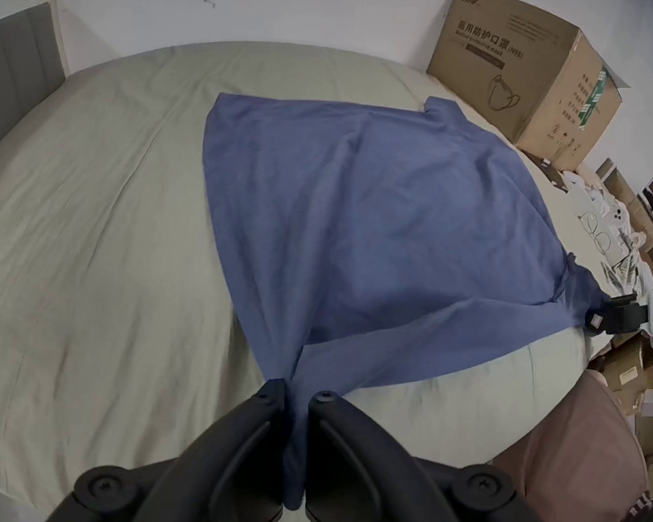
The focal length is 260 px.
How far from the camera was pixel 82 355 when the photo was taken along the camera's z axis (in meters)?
0.131

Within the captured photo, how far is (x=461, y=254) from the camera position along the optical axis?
275 mm

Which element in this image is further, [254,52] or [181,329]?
[254,52]

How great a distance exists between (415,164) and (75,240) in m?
0.429

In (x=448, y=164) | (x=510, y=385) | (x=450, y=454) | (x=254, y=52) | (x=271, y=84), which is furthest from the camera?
(x=254, y=52)

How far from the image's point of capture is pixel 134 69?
1.499 feet

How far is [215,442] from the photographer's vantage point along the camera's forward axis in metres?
0.058

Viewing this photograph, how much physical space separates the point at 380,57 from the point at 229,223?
3.645ft

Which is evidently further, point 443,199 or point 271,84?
point 271,84

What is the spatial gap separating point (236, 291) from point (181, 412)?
99 mm

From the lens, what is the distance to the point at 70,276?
0.158 meters

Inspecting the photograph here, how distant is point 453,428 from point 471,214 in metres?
0.260

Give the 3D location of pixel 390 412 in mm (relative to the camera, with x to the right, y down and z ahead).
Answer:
(51, 112, 172)

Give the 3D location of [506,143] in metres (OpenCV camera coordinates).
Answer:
(0.557, -0.357, 0.636)

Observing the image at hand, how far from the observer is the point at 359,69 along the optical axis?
642 mm

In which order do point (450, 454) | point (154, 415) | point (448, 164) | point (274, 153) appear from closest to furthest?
point (154, 415) < point (450, 454) < point (274, 153) < point (448, 164)

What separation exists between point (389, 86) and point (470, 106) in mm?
410

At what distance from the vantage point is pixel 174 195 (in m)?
0.232

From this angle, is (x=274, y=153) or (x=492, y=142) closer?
(x=274, y=153)

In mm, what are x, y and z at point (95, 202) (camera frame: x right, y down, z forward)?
(-247, -68, 206)

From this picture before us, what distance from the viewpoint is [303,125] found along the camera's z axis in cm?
34.3

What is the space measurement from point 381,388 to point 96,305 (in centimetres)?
23.8

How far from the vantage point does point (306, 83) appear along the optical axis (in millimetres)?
473
